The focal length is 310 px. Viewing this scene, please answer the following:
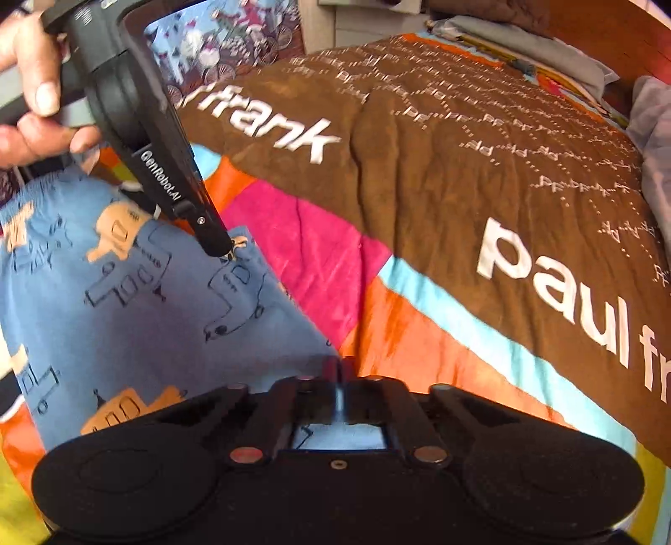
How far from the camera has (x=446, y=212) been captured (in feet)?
0.836

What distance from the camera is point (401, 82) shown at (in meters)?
0.427

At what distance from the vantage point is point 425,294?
0.680ft

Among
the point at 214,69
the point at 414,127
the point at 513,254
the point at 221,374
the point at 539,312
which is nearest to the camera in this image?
the point at 221,374

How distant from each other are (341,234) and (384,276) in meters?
0.048

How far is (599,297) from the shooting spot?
212 mm

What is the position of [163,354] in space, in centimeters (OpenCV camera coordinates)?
(-10.5, 3.9, 16.4)

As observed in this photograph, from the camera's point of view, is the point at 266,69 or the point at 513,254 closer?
the point at 513,254

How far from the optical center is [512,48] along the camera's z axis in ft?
2.290

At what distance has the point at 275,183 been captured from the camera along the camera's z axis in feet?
0.882

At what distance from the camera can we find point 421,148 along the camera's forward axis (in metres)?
0.311

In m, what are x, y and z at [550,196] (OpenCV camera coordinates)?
(0.237, -0.104, 0.285)

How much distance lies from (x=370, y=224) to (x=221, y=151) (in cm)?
18.4

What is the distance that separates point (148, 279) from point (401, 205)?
20.7cm

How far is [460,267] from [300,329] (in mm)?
127

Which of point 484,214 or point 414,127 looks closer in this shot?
point 484,214

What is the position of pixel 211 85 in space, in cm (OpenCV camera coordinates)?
(-18.7, -29.7, 36.0)

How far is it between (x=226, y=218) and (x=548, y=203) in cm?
32.4

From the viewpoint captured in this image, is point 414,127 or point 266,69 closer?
point 414,127

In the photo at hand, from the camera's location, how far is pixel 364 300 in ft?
0.667

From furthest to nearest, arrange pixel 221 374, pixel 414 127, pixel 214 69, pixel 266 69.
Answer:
pixel 214 69
pixel 266 69
pixel 414 127
pixel 221 374

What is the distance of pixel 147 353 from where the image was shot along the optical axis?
0.535 feet

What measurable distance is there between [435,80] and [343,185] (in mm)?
390
